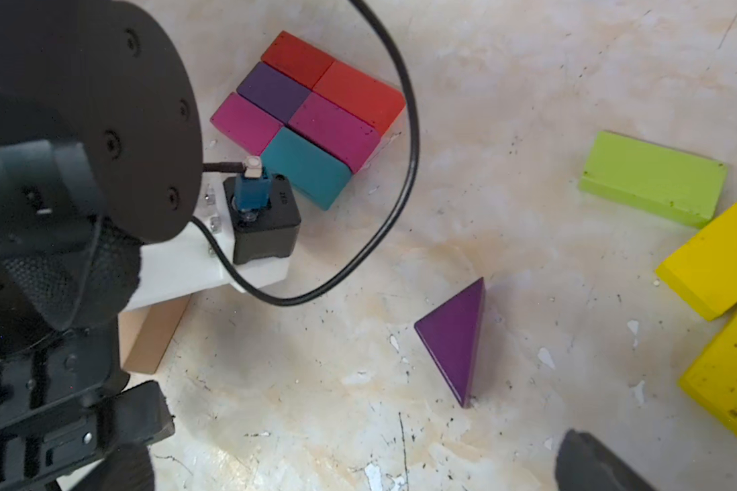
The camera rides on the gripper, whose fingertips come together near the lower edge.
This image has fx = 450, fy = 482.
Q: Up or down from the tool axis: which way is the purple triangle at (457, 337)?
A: down
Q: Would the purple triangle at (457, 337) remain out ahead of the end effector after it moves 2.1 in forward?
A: yes
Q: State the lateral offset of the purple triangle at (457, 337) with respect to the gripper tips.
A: 49 mm right
